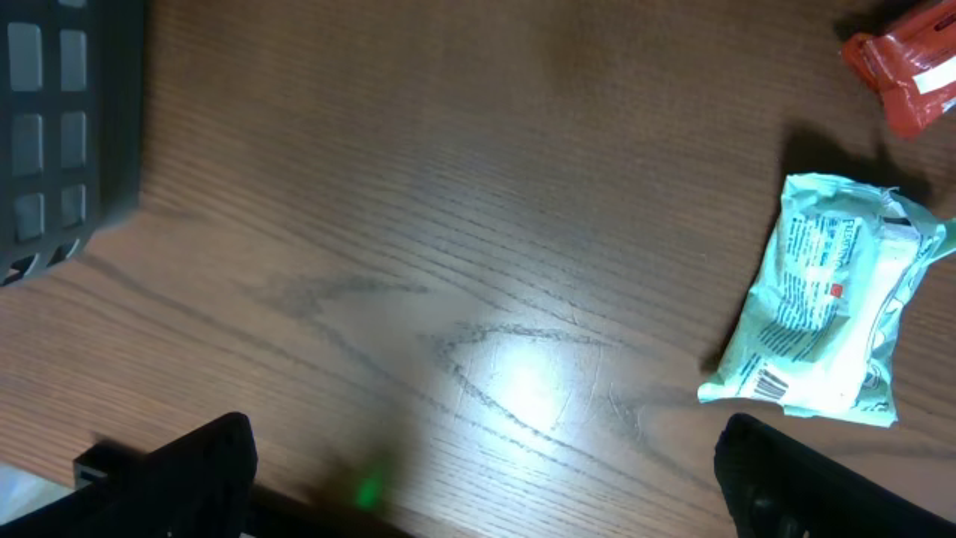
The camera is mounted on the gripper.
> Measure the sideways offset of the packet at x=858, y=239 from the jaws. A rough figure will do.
0.15 m right
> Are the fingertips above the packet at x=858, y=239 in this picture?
no
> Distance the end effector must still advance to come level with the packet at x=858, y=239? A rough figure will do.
0.11 m
